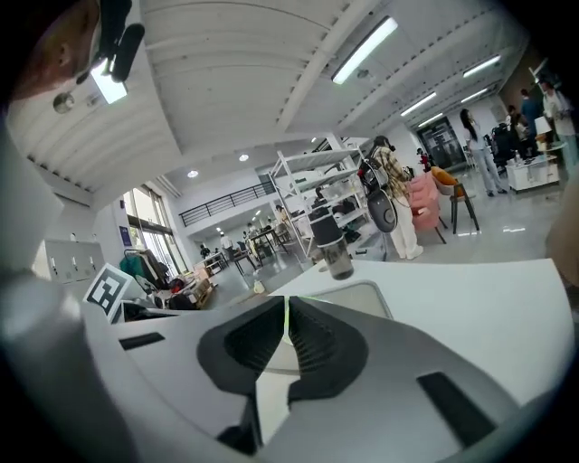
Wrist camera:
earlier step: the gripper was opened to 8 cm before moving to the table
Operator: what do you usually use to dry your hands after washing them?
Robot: a towel
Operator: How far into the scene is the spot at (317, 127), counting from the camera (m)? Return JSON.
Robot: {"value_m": 2.8}
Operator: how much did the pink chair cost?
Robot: i can't tell the price of the chair from a photo.
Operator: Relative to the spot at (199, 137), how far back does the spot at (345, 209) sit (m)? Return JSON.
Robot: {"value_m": 1.4}
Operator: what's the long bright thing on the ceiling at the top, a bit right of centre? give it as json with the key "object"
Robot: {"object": "ceiling light"}
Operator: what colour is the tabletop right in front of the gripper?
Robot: white
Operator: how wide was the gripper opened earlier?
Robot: 8 cm
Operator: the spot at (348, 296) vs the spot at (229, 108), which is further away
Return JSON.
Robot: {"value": "spot at (229, 108)"}
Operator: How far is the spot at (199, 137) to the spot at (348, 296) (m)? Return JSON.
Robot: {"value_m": 2.7}
